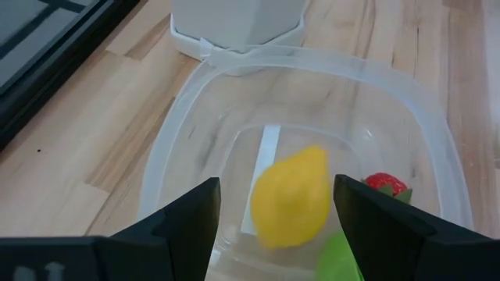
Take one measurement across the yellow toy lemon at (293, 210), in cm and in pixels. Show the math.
Actual size ≈ 4.5 cm
Edge pixels: (284, 160), (300, 244)
Apparent size = sqrt((300 - 284)^2 + (244 - 160)^2) = 86 px
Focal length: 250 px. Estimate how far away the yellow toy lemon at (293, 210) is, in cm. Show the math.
Depth = focal length * actual size / apparent size = 250 * 4.5 / 86 = 13.1 cm
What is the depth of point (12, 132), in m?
0.194
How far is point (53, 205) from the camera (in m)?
0.173
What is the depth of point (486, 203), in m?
0.182
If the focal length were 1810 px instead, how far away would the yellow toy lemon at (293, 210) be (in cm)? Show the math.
Depth = focal length * actual size / apparent size = 1810 * 4.5 / 86 = 94.7 cm
